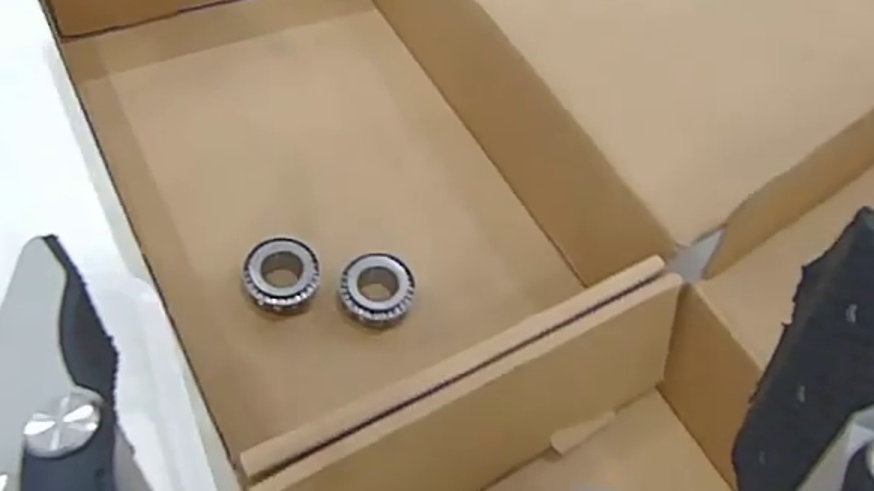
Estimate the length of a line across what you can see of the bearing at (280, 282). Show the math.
True size: about 3.9 cm
Endpoints: (280, 237), (280, 314)
Apparent size = 314 - 237 = 77 px
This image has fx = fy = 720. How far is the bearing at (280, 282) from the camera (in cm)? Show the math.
Depth = focal length * true size / apparent size = 720 * 3.9 / 77 = 36.5 cm
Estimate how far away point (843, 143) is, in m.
0.29
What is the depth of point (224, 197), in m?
0.39
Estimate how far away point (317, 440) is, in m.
0.26
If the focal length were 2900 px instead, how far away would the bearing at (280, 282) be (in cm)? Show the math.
Depth = focal length * true size / apparent size = 2900 * 3.9 / 77 = 146.9 cm
